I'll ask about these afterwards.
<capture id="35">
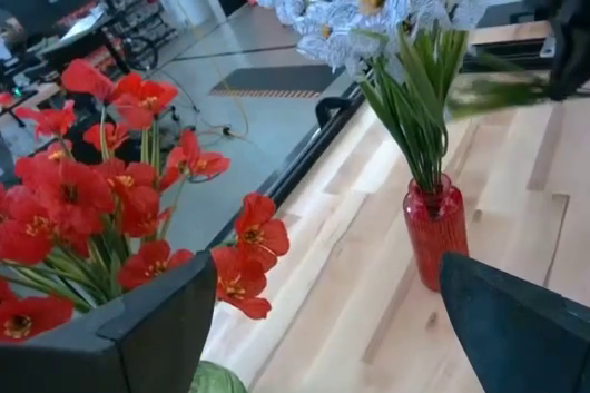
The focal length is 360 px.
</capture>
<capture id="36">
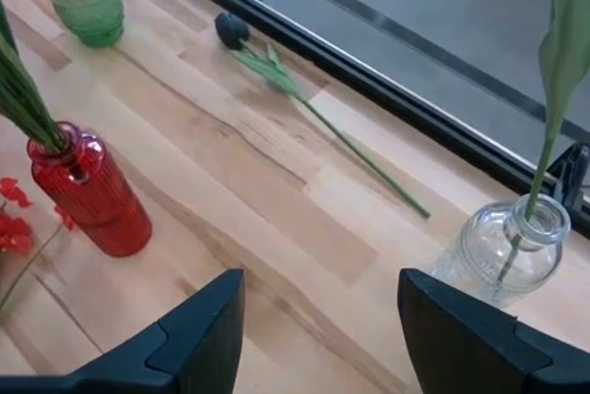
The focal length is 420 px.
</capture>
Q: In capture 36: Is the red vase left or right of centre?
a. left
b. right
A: a
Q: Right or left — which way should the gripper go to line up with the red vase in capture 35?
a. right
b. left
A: a
